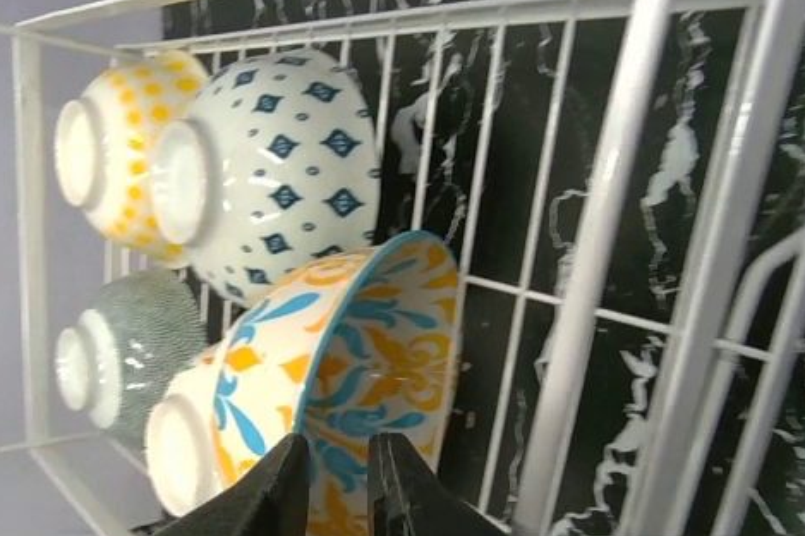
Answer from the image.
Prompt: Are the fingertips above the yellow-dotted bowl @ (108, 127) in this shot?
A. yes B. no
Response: B.

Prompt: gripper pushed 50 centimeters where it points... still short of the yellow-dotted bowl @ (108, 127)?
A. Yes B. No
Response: B.

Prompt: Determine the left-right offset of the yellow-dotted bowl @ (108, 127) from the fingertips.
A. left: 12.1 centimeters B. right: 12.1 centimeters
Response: A.

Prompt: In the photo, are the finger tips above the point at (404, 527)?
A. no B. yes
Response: B.

